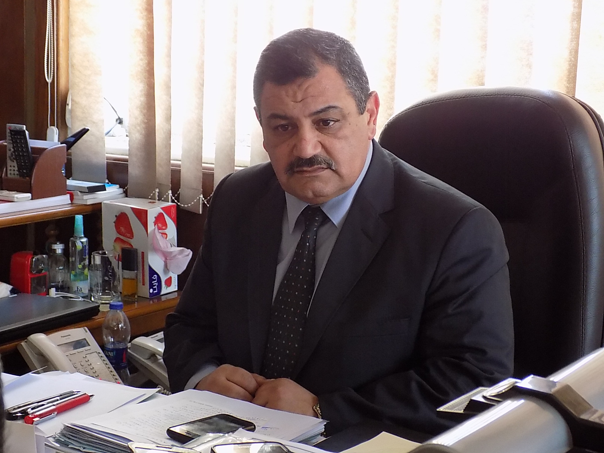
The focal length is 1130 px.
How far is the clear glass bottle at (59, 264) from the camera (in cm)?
280.4
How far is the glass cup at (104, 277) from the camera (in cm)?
272.5
